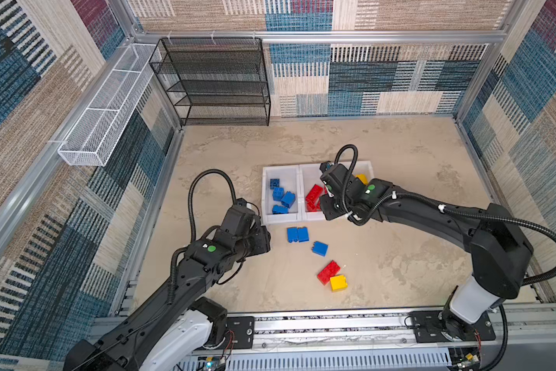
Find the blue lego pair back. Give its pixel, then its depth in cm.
(298, 235), 89.7 cm
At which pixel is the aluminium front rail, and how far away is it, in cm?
(543, 331), 75.5 cm
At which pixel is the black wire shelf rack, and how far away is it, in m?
(209, 81), 1.114 m
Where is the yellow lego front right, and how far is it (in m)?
(339, 282), 0.806 m
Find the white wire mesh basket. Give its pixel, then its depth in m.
(98, 130), 0.738 m
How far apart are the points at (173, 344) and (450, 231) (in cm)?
54.0
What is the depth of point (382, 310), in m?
0.795
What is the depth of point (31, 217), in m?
0.606
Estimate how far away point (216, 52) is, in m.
1.023
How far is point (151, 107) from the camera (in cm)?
107.0
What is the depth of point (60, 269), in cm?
67.5
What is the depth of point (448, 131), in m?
1.191
